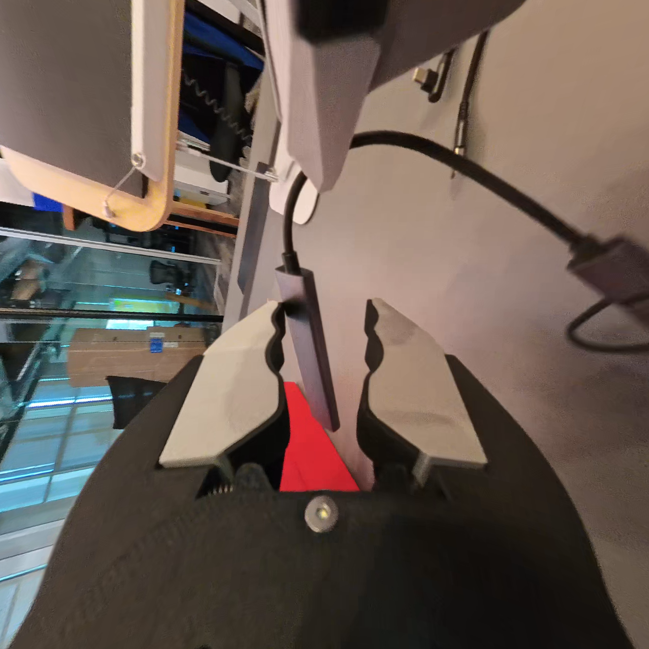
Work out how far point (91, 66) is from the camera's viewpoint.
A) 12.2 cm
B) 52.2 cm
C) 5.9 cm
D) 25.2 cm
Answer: D
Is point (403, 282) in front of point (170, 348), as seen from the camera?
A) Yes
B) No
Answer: A
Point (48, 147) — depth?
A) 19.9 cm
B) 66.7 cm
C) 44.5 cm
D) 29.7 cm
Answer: D
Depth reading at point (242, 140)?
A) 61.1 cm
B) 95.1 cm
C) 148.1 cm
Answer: C
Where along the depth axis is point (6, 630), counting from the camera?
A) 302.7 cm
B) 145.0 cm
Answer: A
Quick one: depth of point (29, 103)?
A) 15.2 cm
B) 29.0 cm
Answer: B
